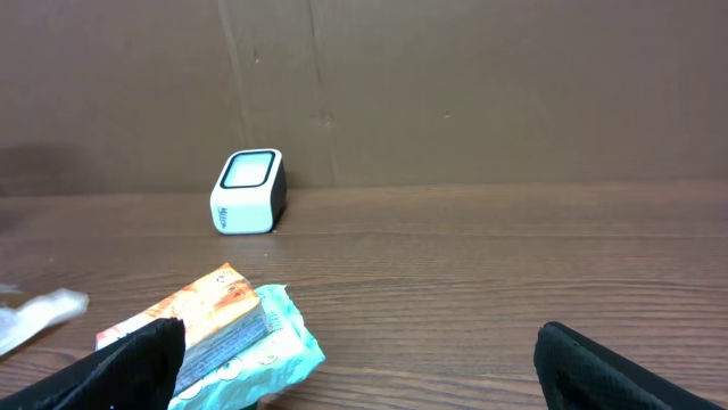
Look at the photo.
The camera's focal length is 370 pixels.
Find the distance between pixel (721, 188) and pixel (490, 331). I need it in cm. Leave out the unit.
44.6

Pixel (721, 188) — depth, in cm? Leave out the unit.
50.6

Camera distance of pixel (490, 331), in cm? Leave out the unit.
32.4

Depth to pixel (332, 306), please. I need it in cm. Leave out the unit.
37.4

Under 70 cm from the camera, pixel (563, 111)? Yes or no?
yes

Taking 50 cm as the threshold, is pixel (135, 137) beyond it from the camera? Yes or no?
yes

